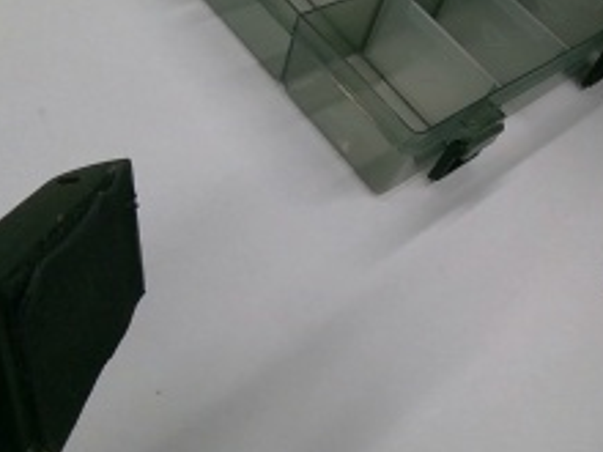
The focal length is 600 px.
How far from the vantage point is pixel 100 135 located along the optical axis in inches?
8.61

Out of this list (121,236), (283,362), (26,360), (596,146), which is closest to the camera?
(26,360)

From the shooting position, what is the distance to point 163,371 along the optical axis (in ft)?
0.600

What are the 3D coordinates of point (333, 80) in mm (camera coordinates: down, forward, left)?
(-52, 208, -11)

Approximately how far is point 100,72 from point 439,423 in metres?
0.178

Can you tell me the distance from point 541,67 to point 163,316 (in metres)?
0.170

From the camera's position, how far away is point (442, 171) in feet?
0.758

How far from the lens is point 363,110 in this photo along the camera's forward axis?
0.204 m

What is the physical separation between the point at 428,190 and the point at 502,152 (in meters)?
0.047

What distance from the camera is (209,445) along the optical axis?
0.577 ft

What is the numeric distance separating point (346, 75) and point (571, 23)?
0.478 ft

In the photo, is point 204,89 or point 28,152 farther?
point 204,89

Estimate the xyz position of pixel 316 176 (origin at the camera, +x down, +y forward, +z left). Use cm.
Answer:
(-1.9, 23.1, -0.6)

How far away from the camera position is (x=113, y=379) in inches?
7.04

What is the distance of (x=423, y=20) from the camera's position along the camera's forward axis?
230mm

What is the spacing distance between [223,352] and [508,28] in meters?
0.185

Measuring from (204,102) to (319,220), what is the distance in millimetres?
67

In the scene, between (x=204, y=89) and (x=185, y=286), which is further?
(x=204, y=89)

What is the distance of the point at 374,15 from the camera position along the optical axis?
0.244 m

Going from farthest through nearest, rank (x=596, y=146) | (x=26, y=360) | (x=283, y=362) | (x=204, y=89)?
(x=596, y=146) > (x=204, y=89) > (x=283, y=362) > (x=26, y=360)

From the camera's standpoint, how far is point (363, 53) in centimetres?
26.5

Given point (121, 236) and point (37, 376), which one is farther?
point (121, 236)

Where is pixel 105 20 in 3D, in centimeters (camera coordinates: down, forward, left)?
(-8.5, 24.6, 8.0)
